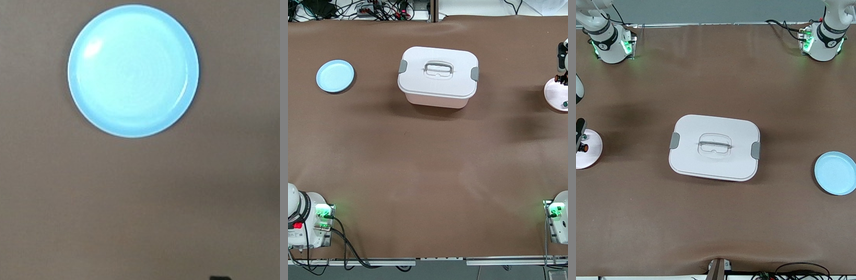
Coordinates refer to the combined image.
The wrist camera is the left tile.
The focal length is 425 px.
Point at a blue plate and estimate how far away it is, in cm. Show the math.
Position in the image: (133, 70)
Opposite edges: (133, 4), (133, 137)
Size in the image = 137 - 4 = 133 px
True size: about 18.7 cm
Depth = focal length * true size / size in the image = 425 * 18.7 / 133 = 59.8 cm
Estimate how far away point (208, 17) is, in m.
0.601
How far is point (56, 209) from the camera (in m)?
0.656
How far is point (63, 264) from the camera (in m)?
0.670
